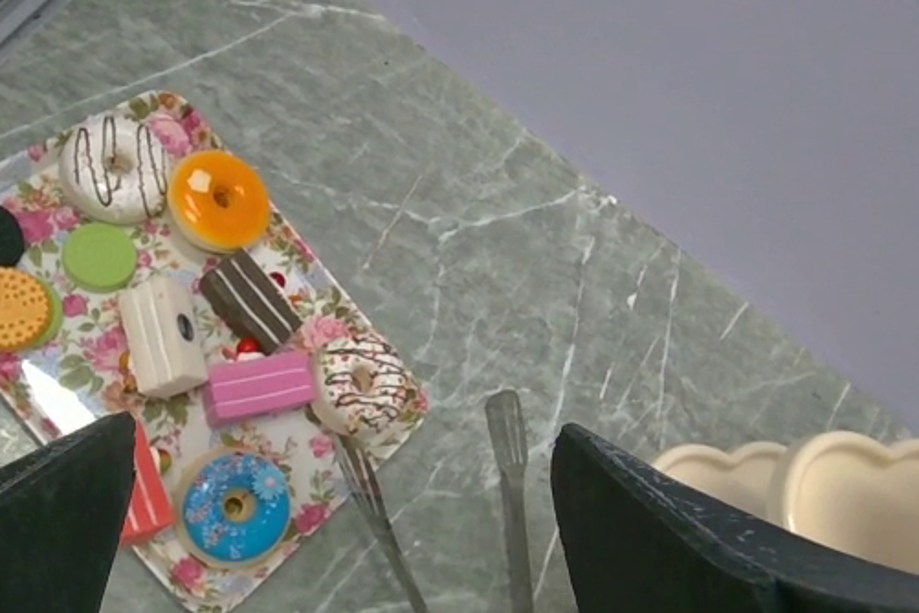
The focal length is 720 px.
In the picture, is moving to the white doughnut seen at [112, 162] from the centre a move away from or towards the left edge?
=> Towards
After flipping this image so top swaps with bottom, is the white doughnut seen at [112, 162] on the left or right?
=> Left
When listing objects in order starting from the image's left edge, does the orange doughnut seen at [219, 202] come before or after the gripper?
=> Before
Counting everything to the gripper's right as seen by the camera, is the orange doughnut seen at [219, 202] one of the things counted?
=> No
